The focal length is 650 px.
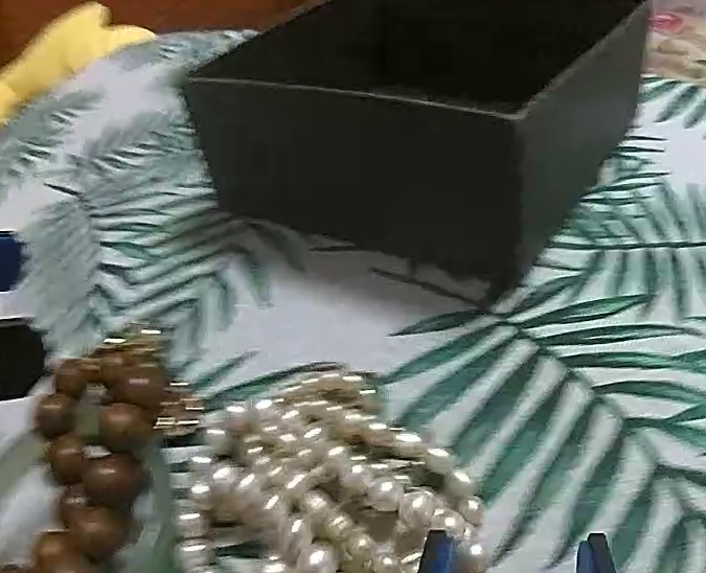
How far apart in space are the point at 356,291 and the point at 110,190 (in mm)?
156

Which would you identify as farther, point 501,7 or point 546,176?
point 501,7

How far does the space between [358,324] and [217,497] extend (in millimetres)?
70

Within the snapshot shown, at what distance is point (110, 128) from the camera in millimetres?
352

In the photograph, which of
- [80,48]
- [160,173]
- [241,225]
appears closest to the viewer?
[241,225]

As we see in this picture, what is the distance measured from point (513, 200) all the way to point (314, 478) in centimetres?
8.5

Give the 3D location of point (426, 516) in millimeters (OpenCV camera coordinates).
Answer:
(14, 46, 124)

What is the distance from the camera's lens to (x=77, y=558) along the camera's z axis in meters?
0.126

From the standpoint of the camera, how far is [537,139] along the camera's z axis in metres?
0.159

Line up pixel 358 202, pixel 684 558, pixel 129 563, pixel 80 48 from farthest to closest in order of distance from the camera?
pixel 80 48 → pixel 358 202 → pixel 129 563 → pixel 684 558

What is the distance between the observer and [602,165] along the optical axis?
0.220 m

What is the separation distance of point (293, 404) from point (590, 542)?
0.077 m

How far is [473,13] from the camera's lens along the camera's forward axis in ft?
0.869

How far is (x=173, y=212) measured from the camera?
258mm

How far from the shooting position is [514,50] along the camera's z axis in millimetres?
262

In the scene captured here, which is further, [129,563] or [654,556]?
[129,563]

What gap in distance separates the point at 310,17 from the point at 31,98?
1.929ft

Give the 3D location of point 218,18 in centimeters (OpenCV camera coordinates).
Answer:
(-30.4, -55.7, 124.7)

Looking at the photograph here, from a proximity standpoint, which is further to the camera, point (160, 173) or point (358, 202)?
point (160, 173)

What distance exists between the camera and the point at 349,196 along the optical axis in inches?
7.85

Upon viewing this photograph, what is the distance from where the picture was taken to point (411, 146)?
171 millimetres

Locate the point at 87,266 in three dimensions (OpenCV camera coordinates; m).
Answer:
(-0.107, -0.012, 0.244)

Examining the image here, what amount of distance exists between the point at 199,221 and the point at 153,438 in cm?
10.6
